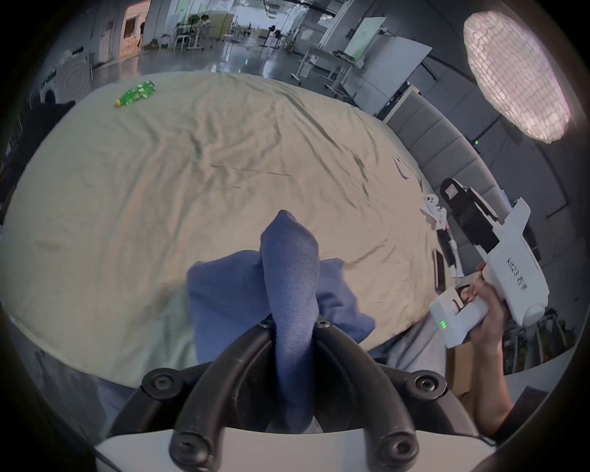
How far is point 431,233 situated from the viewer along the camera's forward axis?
21.92 inches

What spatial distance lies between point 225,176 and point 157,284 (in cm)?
22.6

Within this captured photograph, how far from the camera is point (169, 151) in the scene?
28.3 centimetres

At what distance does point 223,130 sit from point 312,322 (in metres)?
0.46

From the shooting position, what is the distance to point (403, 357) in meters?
0.32

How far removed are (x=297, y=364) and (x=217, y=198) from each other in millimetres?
287

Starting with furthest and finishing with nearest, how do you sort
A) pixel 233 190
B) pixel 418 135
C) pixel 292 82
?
pixel 292 82 > pixel 418 135 > pixel 233 190

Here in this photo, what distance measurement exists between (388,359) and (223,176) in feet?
1.85

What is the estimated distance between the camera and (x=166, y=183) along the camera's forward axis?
0.26 m

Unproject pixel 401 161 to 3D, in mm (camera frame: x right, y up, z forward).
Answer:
(536, 377, 724)

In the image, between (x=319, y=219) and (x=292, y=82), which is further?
(x=292, y=82)

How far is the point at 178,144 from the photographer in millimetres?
300

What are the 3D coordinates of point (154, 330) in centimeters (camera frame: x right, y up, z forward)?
(-19.1, -12.7, 16.3)

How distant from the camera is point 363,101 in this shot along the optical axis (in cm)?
240.5

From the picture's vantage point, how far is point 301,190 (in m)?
0.37

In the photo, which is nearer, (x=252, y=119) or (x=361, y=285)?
(x=361, y=285)

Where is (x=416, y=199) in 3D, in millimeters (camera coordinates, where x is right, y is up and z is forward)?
(512, 155, 612)

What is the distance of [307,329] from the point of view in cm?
8.0

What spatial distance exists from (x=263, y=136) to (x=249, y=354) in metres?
0.47

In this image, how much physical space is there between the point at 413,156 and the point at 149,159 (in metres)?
1.22

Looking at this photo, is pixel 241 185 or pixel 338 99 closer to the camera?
pixel 241 185

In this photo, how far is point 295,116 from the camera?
52.2 cm

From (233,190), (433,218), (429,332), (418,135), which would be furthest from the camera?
(418,135)
